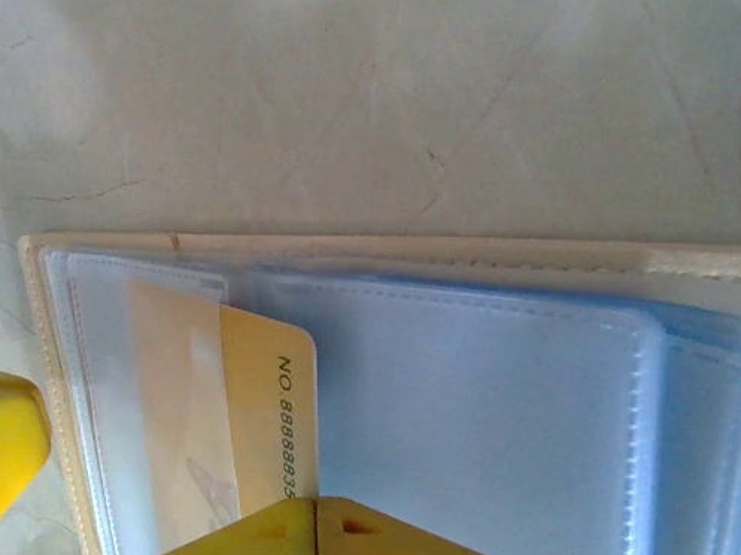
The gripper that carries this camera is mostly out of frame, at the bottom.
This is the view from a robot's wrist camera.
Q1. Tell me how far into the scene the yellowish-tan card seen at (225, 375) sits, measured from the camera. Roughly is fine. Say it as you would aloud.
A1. eleven centimetres

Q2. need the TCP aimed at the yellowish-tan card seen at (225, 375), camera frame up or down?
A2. up

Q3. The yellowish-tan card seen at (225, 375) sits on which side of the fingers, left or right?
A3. left

